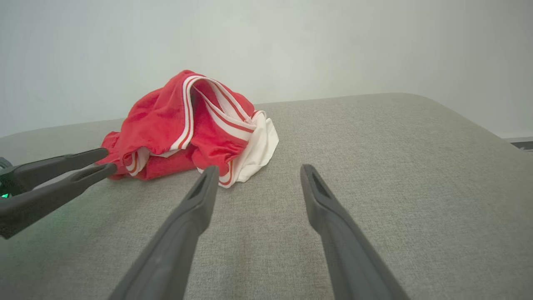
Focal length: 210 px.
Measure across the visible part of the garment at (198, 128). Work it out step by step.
Physical size ~ 18.8 cm
Opposite edges: (123, 122), (277, 135)
Size in the image = sqrt((277 - 123)**2 + (135 - 122)**2) = 155 px
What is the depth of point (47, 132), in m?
0.395
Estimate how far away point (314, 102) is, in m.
0.411
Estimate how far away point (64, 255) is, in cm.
17.4
